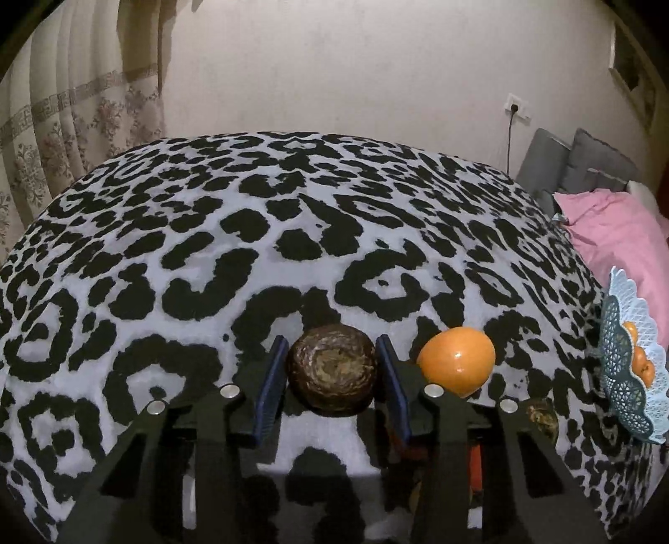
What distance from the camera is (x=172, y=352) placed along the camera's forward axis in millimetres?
109

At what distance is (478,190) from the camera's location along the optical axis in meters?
0.293

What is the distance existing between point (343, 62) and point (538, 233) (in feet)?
2.866

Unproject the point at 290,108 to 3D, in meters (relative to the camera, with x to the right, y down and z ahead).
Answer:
(-0.156, -0.637, 0.821)

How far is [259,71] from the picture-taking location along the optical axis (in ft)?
2.283

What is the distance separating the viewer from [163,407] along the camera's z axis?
59 millimetres

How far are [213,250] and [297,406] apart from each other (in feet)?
0.354

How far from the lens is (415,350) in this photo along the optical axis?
0.134m

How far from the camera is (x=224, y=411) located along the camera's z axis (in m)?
0.063

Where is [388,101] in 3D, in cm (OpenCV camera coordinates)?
(22.0, -67.6, 81.1)

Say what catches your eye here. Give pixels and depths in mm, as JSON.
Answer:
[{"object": "leopard-print cloth", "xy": [293, 234], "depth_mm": 173}]

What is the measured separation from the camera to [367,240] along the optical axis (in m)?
0.181

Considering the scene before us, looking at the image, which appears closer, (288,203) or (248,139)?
(288,203)

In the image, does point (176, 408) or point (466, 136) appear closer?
point (176, 408)

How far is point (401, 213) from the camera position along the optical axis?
8.41 inches

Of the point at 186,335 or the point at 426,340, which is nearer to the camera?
the point at 186,335

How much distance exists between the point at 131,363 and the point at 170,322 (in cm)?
3.4

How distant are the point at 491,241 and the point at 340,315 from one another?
177 mm
